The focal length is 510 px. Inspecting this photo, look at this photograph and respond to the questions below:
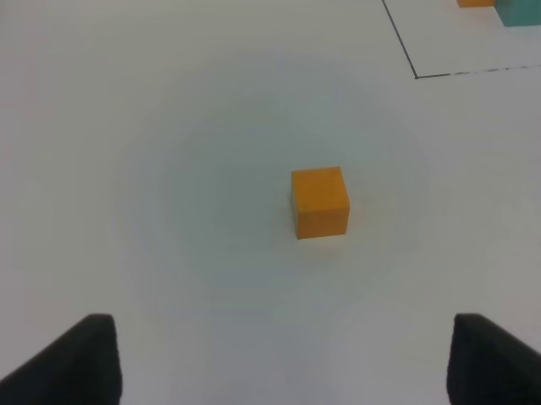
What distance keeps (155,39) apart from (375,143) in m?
0.271

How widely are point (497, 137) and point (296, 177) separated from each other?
206mm

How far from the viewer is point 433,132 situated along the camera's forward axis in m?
0.478

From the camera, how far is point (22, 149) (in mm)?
474

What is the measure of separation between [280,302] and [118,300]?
0.392 feet

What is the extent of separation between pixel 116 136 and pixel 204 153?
0.087 meters

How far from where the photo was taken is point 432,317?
37.2cm

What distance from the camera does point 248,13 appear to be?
1.938ft

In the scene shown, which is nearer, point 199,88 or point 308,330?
point 308,330

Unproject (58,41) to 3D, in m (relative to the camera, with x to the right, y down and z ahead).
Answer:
(-0.230, -0.173, 0.566)

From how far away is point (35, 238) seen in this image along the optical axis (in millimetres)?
417

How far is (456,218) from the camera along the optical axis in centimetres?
42.2

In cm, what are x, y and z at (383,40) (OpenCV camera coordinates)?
(12.3, -17.1, 55.8)

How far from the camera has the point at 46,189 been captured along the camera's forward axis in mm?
446

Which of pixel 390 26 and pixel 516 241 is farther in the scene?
pixel 390 26

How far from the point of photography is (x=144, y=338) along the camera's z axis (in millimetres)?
365

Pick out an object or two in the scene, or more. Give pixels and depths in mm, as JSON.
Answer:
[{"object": "orange cube", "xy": [320, 203], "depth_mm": 383}]

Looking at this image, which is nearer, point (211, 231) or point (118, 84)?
point (211, 231)
